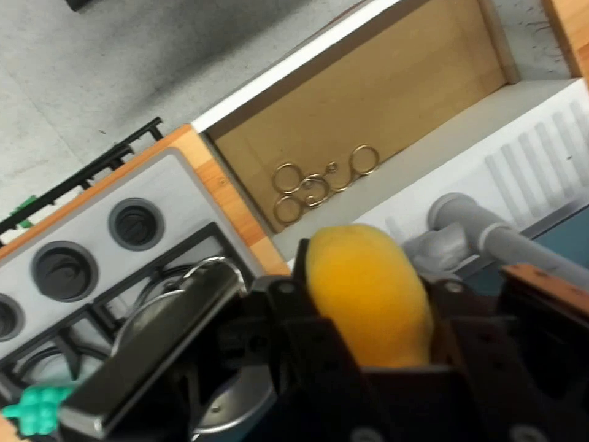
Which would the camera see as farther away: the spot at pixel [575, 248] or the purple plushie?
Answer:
No purple plushie in view.
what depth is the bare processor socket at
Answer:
Not visible.
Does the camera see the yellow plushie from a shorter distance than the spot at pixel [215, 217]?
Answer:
Yes.
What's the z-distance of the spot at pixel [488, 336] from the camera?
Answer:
About 0.103m.
